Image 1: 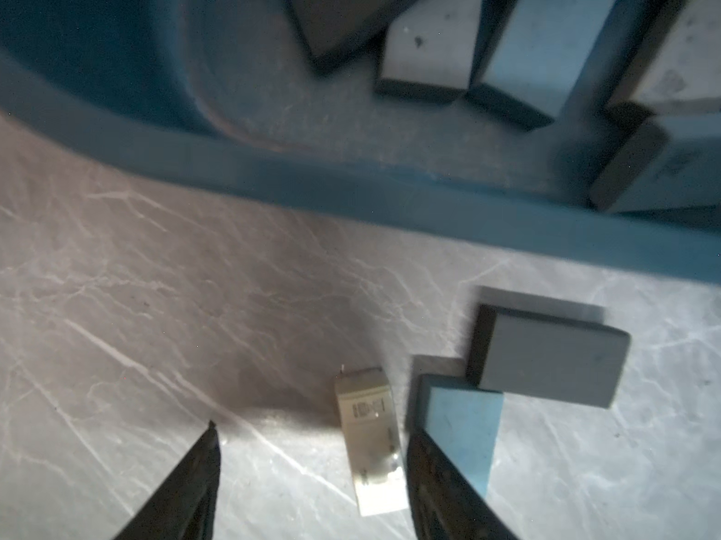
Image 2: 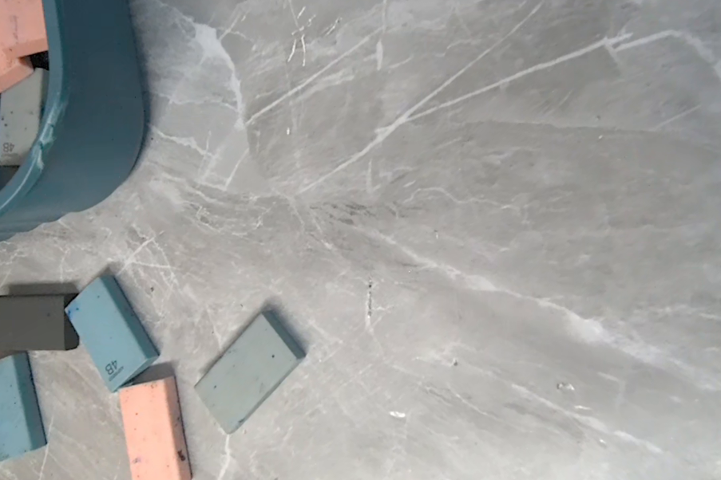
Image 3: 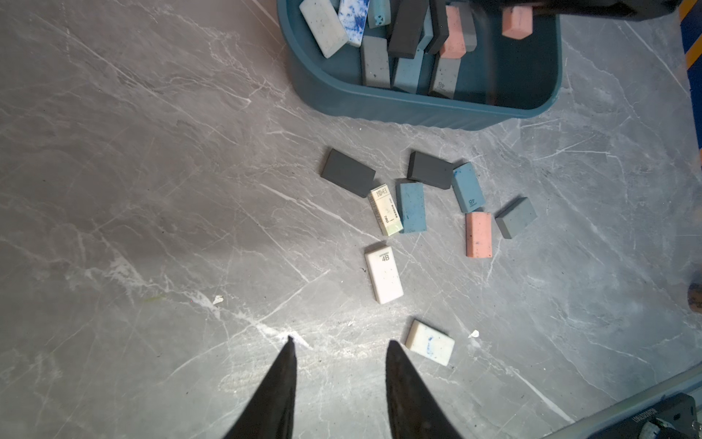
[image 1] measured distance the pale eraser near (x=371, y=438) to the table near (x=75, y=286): 0.110 m.
